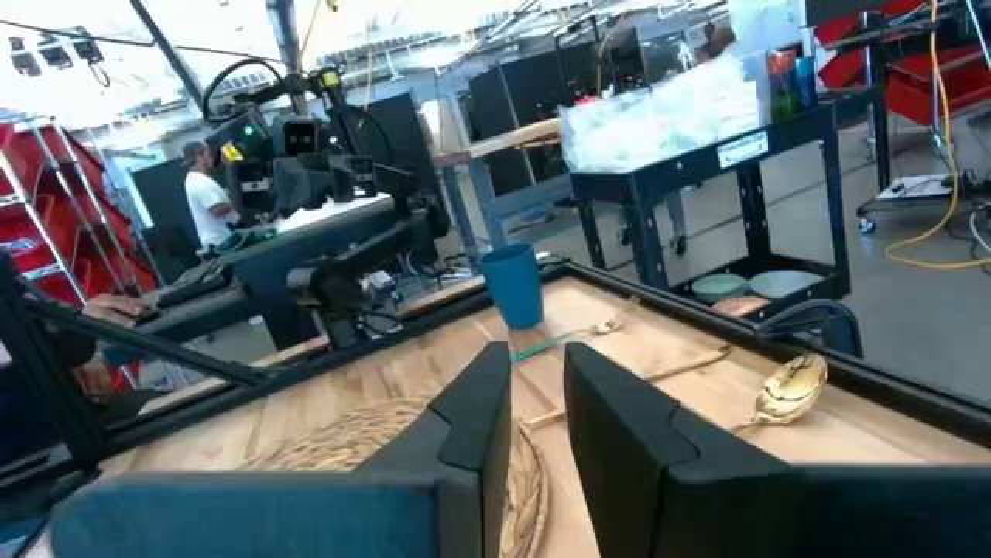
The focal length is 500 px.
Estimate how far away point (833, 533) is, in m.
0.036
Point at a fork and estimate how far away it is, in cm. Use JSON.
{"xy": [604, 327], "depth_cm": 61.4}
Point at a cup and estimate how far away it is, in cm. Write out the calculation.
Position in the image: (507, 265)
Edge pixels: (503, 248), (526, 327)
Size in pixels = √((526 - 503)² + (327 - 248)²) = 82 px
Real size ≈ 11.5 cm
Distance from the camera = focal length × real size / size in pixels = 500 × 11.5 / 82 = 70.1 cm
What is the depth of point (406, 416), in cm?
52.3
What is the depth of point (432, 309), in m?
0.834
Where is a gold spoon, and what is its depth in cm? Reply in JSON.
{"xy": [796, 382], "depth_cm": 38.4}
